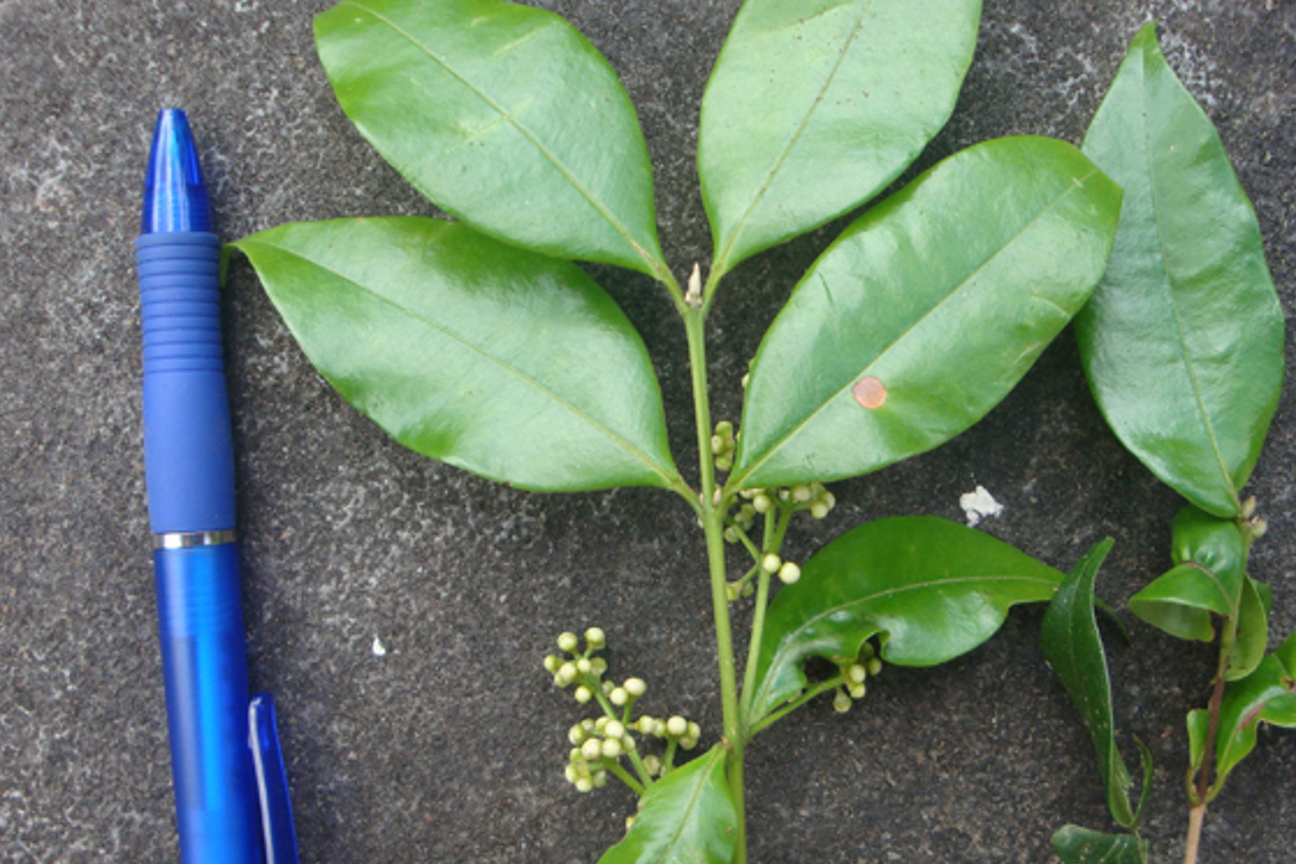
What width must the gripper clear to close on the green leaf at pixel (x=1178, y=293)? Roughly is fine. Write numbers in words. Twenty-seven millimetres
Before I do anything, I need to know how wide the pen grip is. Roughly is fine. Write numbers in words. Twelve millimetres
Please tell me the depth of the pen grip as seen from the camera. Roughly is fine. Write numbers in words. One hundred ninety-one millimetres
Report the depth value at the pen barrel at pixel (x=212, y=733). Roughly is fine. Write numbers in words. One hundred ninety-four millimetres
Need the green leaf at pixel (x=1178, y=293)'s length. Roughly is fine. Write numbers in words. Seventy millimetres
